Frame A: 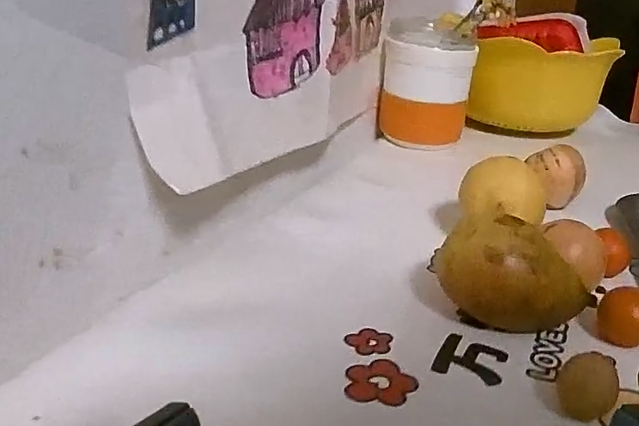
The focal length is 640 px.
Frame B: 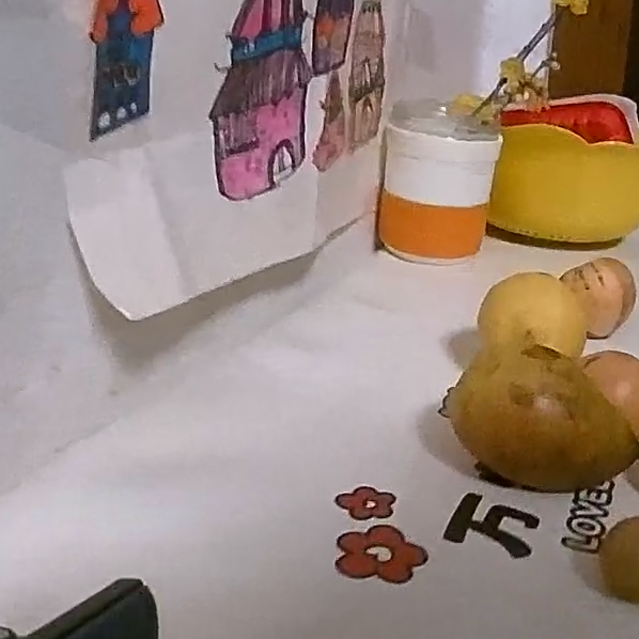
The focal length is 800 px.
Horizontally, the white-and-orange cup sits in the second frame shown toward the right.
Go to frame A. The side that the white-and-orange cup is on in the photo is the right.
